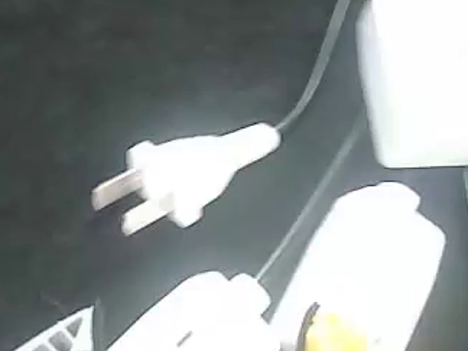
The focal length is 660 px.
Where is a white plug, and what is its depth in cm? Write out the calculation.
Pixel: (179, 175)
Edges: (181, 139), (194, 221)
Size in pixels = √((194 - 181)² + (221 - 139)²) = 83 px
Actual size ≈ 2.1 cm
Distance = focal length × actual size / size in pixels = 660 × 2.1 / 83 = 16.7 cm
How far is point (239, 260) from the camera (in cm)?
17.1
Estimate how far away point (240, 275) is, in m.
0.170
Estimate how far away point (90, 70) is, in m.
0.166
